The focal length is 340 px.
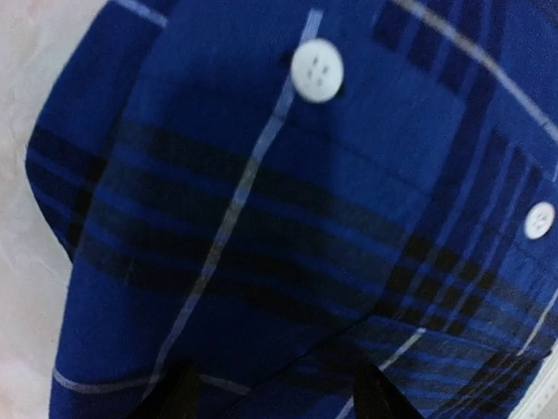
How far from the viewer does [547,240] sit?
89mm

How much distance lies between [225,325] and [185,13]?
0.255 feet

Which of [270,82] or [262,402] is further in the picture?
[262,402]

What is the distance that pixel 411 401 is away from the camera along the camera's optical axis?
0.342 feet

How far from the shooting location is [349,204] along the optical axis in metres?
0.078

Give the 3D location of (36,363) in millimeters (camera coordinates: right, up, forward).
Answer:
(-96, -62, 101)

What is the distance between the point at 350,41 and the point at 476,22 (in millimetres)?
41

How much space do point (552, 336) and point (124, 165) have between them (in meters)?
0.168

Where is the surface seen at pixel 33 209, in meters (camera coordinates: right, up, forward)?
(-0.082, 0.000, 0.092)

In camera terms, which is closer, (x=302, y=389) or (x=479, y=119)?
(x=479, y=119)

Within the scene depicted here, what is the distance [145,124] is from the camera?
67mm

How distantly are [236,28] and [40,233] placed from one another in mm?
91

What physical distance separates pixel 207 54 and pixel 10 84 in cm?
7.6

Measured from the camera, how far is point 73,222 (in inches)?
3.44

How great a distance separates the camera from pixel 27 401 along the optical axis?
102 millimetres

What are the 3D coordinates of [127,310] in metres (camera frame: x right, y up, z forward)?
(-0.037, -0.025, 0.075)

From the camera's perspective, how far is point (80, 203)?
0.282 ft

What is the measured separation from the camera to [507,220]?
0.280ft

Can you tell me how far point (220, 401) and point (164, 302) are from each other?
0.144 feet

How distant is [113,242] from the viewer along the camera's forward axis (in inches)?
2.77
